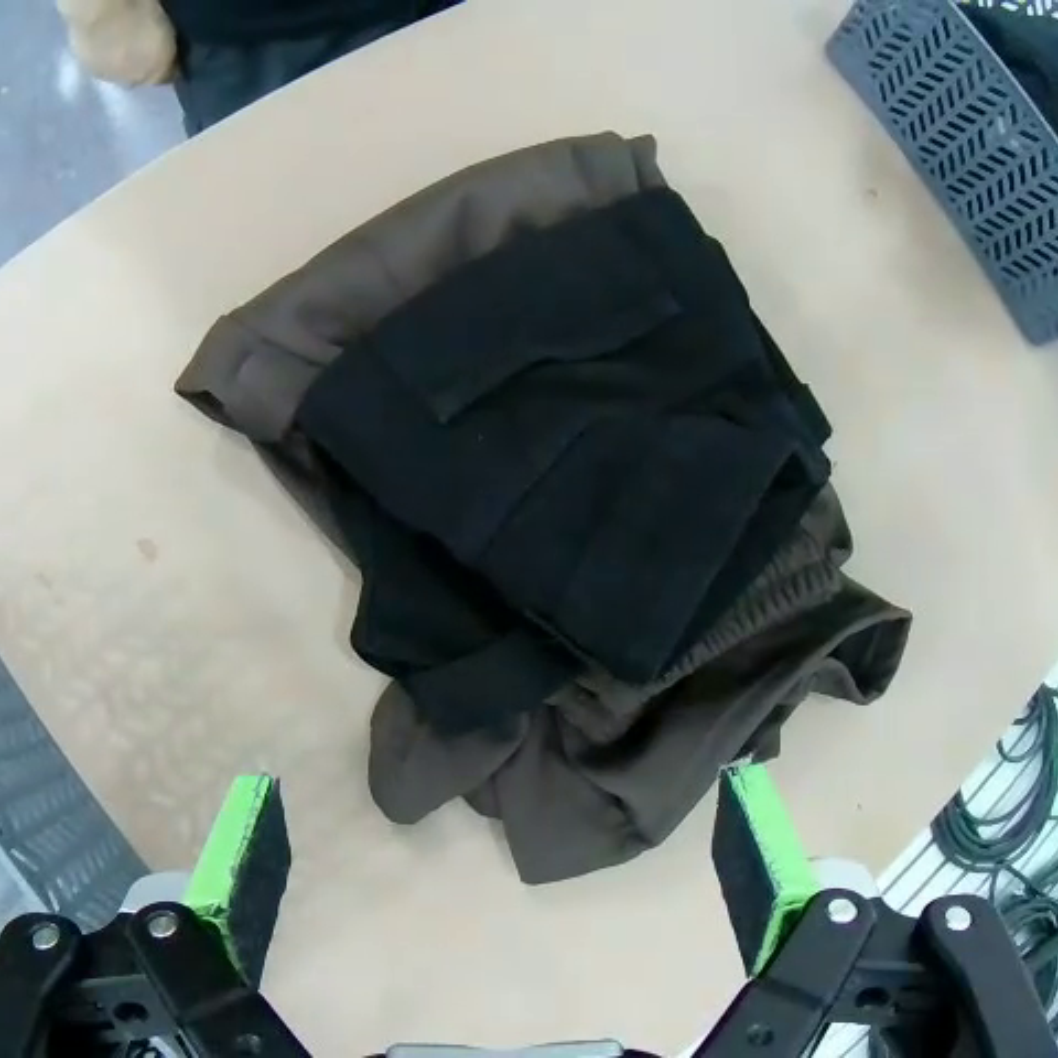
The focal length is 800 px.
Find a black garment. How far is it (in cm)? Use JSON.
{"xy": [576, 424], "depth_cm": 28.1}
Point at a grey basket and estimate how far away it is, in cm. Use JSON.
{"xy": [913, 56], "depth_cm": 41.0}
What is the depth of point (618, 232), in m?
0.329
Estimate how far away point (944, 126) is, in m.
0.428
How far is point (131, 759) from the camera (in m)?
0.364
